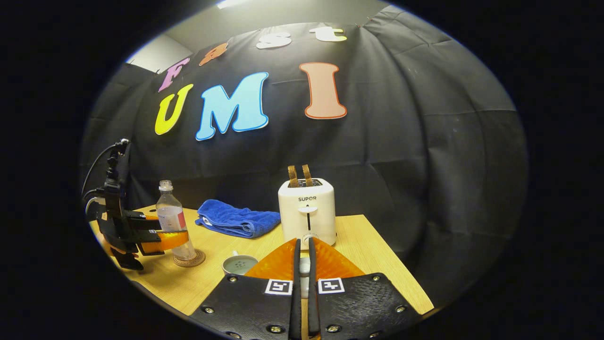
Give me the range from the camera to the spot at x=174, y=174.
547 millimeters.
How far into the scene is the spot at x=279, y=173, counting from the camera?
540 millimeters.
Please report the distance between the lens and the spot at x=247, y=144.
525 millimeters.
